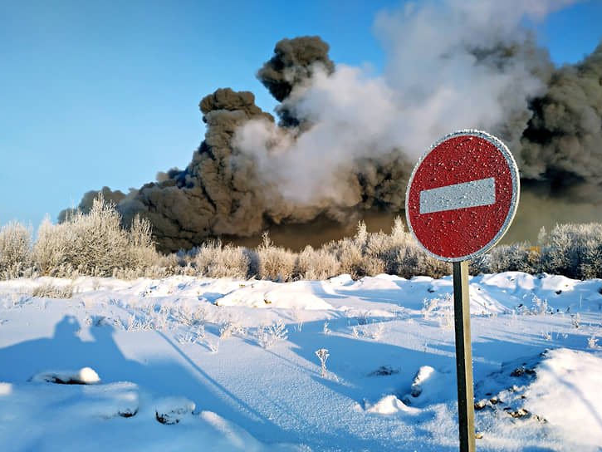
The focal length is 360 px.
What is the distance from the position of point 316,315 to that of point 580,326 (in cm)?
355

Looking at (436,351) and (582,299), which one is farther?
(582,299)

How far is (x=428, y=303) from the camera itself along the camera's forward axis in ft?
22.1

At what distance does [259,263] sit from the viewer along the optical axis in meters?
14.2

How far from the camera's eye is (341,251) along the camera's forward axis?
15.4m

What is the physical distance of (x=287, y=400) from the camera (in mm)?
2532

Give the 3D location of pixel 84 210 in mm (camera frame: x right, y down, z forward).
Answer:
(-12514, -881, 21134)

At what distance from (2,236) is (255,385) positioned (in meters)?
9.51

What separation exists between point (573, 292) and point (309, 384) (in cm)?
623

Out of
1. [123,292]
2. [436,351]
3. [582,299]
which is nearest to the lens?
[436,351]

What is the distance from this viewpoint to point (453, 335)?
3.90 m

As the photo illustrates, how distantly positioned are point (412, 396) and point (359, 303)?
5287 millimetres

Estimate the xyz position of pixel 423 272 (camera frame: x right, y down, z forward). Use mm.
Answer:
(3981, 1506, 11822)

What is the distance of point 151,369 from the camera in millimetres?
3248

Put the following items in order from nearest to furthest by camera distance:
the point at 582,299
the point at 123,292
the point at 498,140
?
the point at 498,140 < the point at 582,299 < the point at 123,292

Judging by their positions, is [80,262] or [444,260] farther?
[80,262]

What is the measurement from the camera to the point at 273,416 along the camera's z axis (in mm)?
2310

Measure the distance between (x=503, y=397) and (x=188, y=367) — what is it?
250 cm

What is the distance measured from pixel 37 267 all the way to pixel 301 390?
9535 millimetres

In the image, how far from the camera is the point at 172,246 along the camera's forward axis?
25067 millimetres

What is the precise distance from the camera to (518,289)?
748 centimetres

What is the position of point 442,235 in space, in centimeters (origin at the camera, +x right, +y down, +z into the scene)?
(67, 5, 173)

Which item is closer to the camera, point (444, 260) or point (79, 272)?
point (444, 260)
